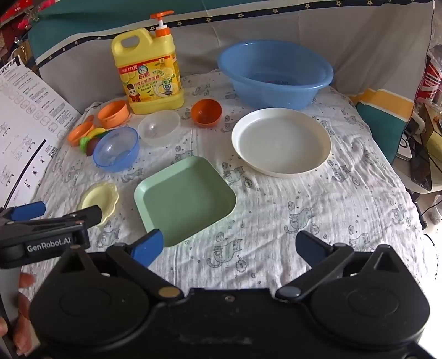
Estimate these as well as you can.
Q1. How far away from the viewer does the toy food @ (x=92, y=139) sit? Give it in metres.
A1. 0.413

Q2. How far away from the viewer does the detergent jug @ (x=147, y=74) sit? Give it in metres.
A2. 0.401

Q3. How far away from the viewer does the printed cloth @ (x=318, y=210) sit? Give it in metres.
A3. 0.285

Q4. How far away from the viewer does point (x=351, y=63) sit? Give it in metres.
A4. 0.448

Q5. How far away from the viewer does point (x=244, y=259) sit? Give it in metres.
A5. 0.254

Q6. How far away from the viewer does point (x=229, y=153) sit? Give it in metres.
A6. 0.375

